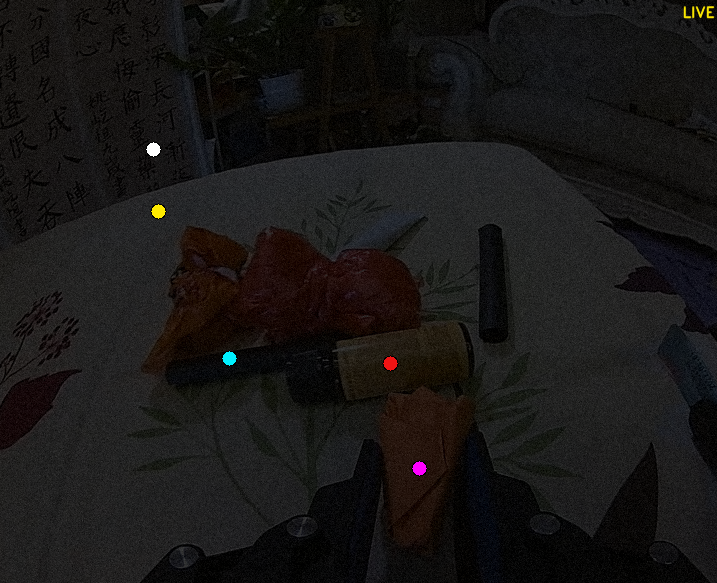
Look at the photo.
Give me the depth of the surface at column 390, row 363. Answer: 14.3 centimeters
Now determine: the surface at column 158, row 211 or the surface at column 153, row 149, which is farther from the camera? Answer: The surface at column 153, row 149
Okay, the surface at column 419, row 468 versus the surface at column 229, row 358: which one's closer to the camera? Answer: The surface at column 419, row 468
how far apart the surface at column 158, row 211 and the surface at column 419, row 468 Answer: 34.9 centimeters
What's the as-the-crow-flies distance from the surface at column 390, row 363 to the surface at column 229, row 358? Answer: 7.4 centimeters
